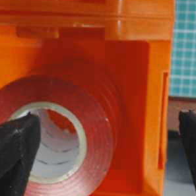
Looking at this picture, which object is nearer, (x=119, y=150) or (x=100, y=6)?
(x=100, y=6)

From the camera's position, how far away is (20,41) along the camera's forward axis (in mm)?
246

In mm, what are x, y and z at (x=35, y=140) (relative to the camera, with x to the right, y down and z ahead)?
(-24, 16, 160)

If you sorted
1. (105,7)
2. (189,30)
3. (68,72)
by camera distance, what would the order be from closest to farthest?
(105,7) < (68,72) < (189,30)

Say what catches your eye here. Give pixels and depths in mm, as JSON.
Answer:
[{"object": "container rack", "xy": [139, 27], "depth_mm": 185}, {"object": "vinyl tape", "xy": [50, 139], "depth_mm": 228}]

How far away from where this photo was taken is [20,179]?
144 mm

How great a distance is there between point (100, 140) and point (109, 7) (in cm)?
5.6

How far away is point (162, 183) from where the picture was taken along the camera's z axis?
22.8cm

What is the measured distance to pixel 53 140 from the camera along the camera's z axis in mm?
230

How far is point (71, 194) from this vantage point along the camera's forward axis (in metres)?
0.188

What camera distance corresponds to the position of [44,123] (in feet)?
0.749

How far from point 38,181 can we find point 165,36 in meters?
0.092

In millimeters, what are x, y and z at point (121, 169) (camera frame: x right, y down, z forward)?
(13, 40, 235)

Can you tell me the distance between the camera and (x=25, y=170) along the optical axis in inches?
5.91

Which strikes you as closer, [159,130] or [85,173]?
[85,173]

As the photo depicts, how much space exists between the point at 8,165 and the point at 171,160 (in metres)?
0.344

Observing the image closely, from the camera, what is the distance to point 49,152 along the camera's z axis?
0.708 feet

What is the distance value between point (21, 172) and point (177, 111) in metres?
0.171
